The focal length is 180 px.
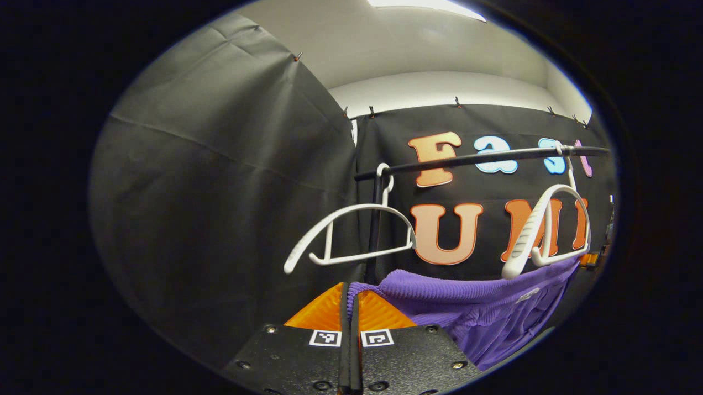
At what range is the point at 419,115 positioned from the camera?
89.5 centimetres

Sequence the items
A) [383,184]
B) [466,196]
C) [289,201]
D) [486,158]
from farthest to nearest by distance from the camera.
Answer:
[466,196] → [289,201] → [383,184] → [486,158]

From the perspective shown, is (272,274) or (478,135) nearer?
(272,274)

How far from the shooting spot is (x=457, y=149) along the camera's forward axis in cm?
73.1

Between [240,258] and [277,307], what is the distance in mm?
186

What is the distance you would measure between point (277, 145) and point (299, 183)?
0.476 ft

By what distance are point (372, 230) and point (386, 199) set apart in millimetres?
68

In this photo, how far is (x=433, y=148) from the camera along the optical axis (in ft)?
2.583

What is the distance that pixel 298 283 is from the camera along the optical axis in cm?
43.3

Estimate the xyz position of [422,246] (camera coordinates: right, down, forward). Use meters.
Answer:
(0.314, 0.245, 0.709)

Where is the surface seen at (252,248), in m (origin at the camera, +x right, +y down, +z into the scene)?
(-0.210, 0.123, 0.318)

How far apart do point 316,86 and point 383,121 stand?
504 millimetres

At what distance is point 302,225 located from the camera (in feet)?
1.629

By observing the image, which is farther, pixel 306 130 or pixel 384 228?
pixel 384 228

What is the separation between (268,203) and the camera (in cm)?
38.5

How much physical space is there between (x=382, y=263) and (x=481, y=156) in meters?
0.727

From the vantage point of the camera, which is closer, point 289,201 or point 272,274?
point 272,274

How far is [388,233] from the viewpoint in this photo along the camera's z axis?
837 millimetres

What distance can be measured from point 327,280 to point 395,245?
392 millimetres

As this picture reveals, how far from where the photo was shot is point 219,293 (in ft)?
0.687

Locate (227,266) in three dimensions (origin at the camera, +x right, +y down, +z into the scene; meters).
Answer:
(-0.235, 0.146, 0.250)

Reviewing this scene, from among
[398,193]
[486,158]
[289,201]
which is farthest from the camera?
[398,193]

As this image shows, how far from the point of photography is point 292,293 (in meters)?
0.399
